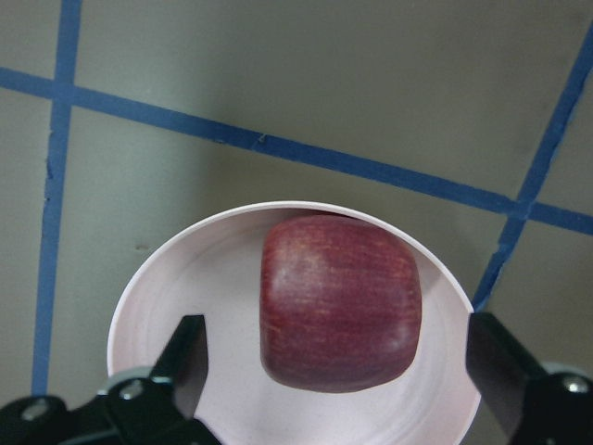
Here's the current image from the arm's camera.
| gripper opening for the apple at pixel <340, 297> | 0.062 metres. |
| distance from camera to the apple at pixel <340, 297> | 0.159 metres. |
